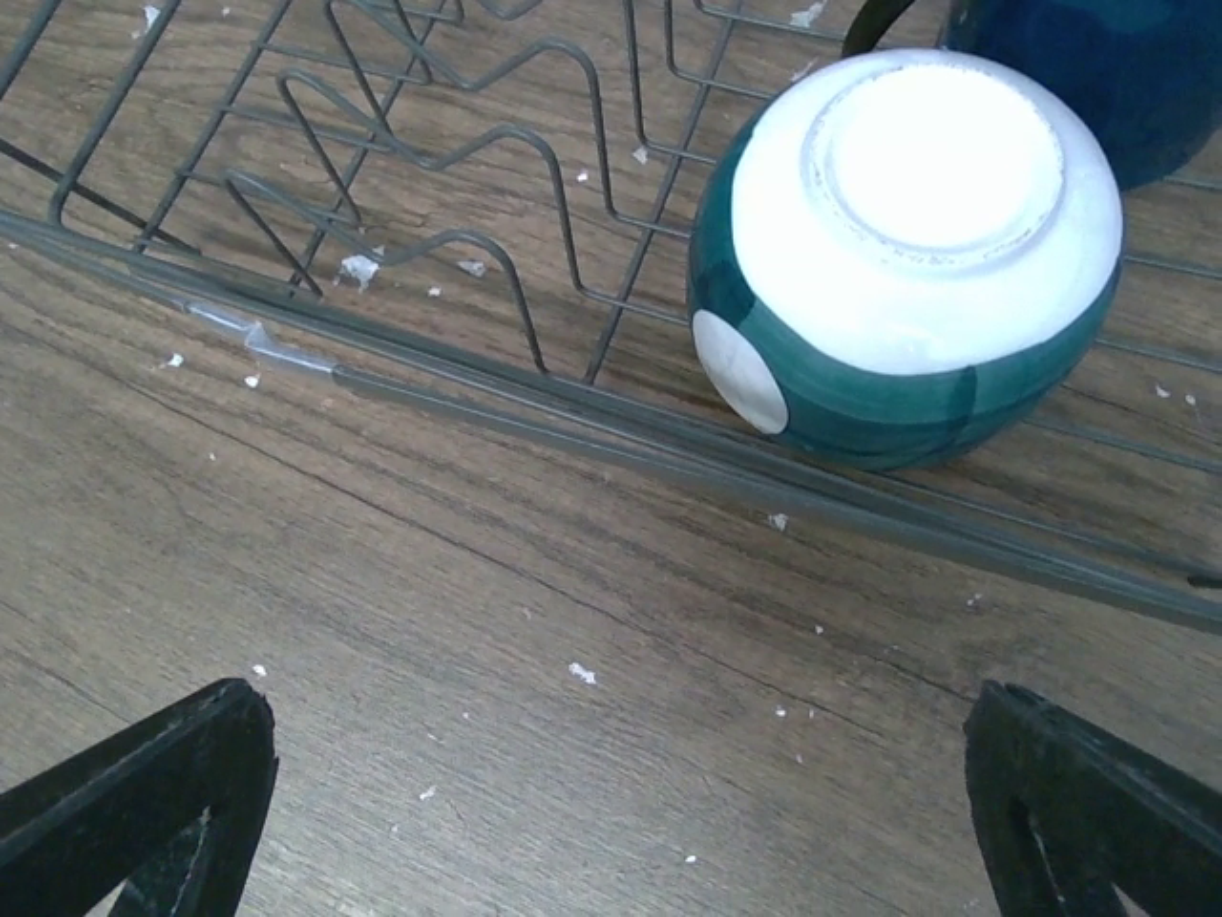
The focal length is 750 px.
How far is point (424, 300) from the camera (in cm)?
27.1
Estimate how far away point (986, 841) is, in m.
0.090
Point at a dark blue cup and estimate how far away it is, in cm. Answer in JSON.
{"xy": [1135, 65], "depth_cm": 18.7}
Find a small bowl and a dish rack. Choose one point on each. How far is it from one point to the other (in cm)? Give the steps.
Small bowl: at (909, 228), depth ~ 16.6 cm
Dish rack: at (319, 256), depth ~ 28.1 cm
Difference in the image plane ~ 17.9 cm
Depth difference = 28.1 - 16.6 = 11.5 cm
Straight-line distance = sqrt(difference in the image plane**2 + depth difference**2) = sqrt(17.9**2 + 11.5**2) = 21.3 cm
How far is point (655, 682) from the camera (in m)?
0.230
